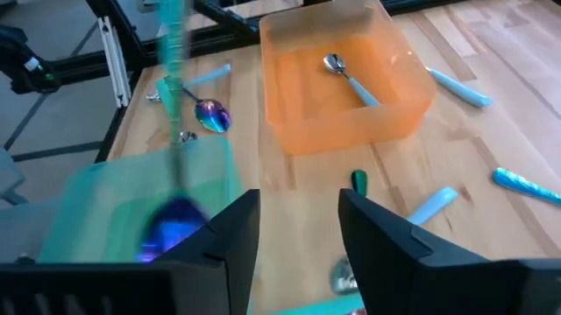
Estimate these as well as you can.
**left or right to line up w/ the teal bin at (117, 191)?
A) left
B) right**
A)

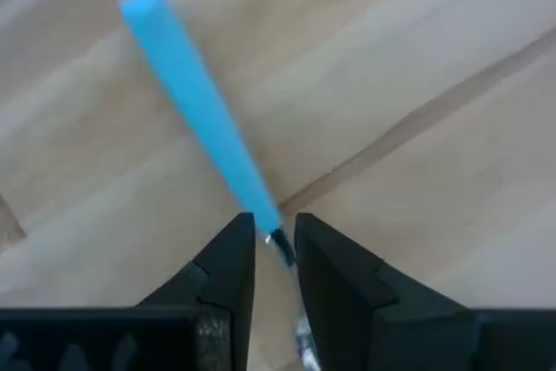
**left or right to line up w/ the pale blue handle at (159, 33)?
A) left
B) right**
A)

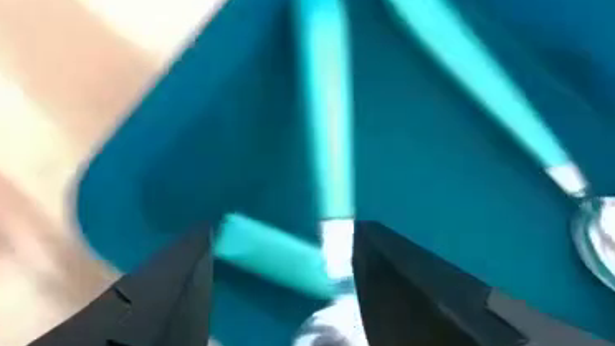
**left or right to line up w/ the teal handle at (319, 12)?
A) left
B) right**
B)

